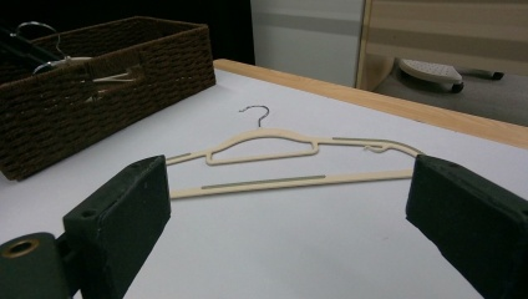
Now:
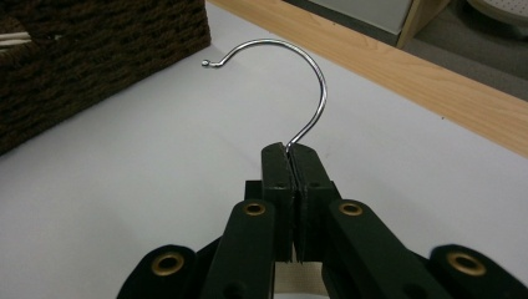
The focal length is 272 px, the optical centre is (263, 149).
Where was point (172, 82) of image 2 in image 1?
[198, 99]
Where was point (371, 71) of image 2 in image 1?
[301, 89]
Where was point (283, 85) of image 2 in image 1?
[254, 95]
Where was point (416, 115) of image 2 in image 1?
[316, 98]
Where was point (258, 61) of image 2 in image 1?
[241, 88]
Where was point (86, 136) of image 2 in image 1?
[159, 120]
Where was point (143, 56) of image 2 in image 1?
[184, 87]
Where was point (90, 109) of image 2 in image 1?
[158, 111]
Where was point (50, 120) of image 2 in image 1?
[142, 114]
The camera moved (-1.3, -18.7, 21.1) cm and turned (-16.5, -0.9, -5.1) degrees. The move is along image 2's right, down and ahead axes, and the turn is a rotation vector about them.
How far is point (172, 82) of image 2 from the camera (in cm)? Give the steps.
Same point in image 1: (198, 99)
Lens distortion: small
Without the rotation = (198, 99) rotated by (16.5, 0.9, 5.1) degrees = (205, 5)
Disparity in y = 5 - 82 = -77 px
Pixels from centre = 5 - 149 = -144 px
Depth = (focal length * move down - pixels from centre * move ahead) / disparity = (272 * (-18.7) - (-144) * 21.1) / (-77) = (-5086.4 - (-3038.4)) / (-77) = -2048 / (-77) = 26.6 cm
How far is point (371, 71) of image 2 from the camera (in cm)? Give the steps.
Same point in image 1: (301, 89)
Lens distortion: small
Without the rotation = (301, 89) rotated by (16.5, 0.9, 5.1) degrees = (320, 3)
Disparity in y = 3 - 71 = -68 px
Pixels from centre = 3 - 149 = -146 px
Depth = (focal length * move down - pixels from centre * move ahead) / disparity = (272 * (-18.7) - (-146) * 21.1) / (-68) = (-5086.4 - (-3080.6)) / (-68) = -2005.8 / (-68) = 29.5 cm
